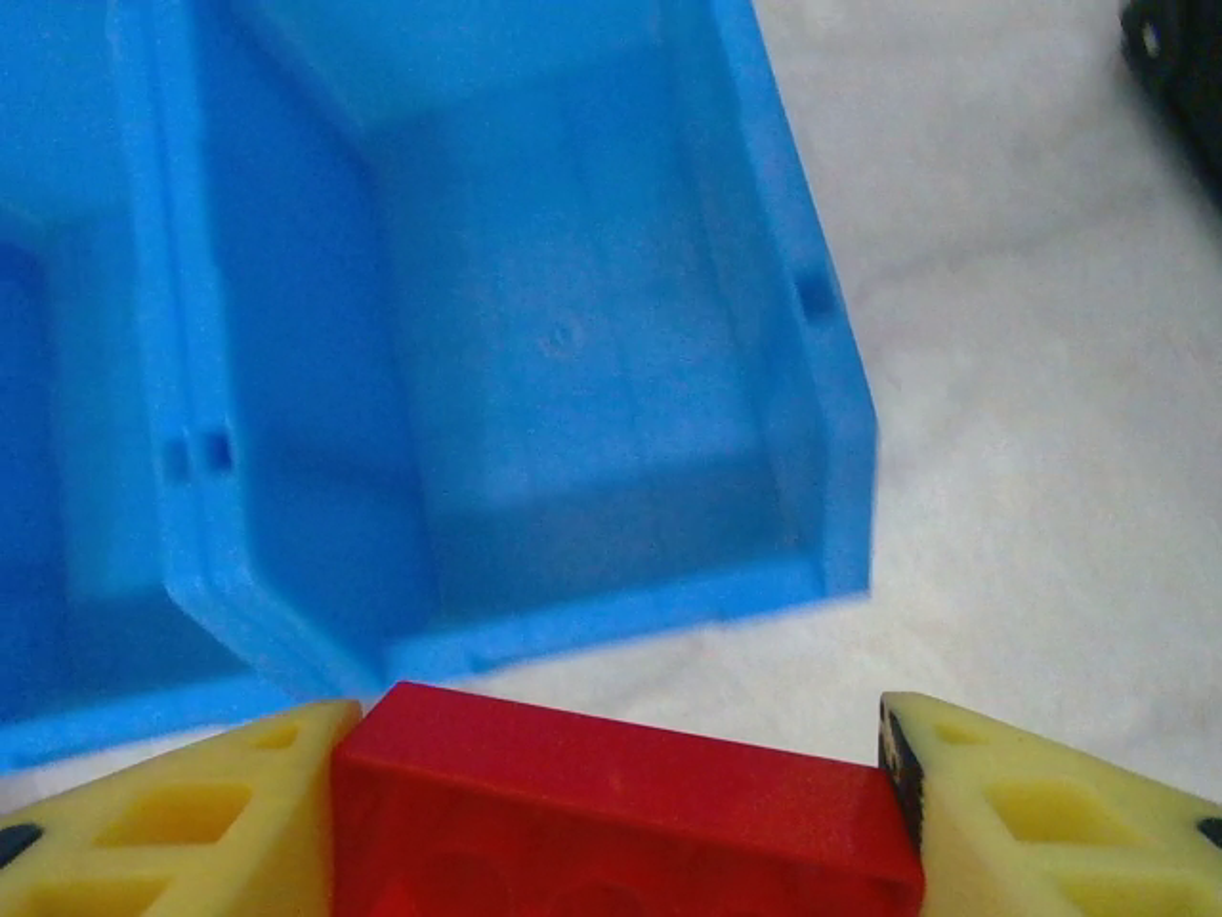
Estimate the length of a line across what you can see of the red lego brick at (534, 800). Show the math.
Actual span ≈ 5.8 cm
Opposite edges: (333, 800), (894, 800)
Apparent span = 894 - 333 = 561 px
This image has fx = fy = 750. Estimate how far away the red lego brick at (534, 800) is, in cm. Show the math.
Depth = focal length · actual span / apparent span = 750 · 5.8 / 561 = 7.8 cm
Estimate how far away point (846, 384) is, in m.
0.16
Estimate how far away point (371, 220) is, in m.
0.29
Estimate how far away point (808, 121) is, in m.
0.28
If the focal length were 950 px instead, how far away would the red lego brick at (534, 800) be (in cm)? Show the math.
Depth = focal length · actual span / apparent span = 950 · 5.8 / 561 = 9.8 cm
